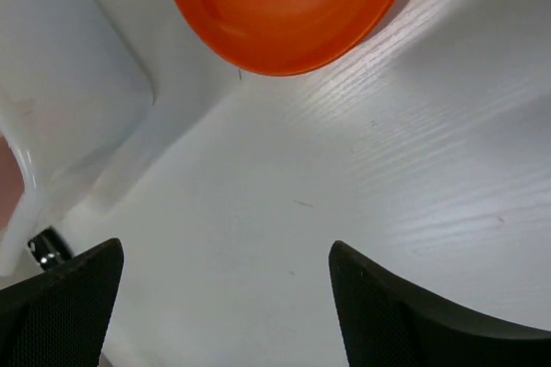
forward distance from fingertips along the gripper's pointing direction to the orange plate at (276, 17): 12.7 centimeters
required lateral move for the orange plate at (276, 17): Right
